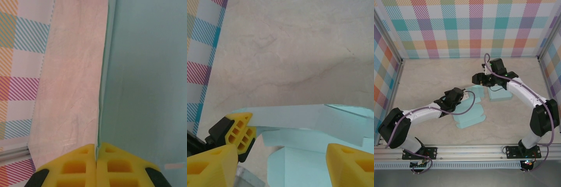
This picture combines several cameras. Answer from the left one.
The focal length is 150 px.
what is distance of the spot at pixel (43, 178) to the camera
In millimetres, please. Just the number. 57
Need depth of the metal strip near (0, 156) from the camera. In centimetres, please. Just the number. 58.8
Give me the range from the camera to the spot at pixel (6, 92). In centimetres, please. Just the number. 48.7
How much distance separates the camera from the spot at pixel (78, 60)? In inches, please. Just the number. 12.3
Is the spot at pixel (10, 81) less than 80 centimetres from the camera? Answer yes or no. Yes
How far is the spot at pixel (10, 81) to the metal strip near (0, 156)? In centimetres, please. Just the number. 31.7
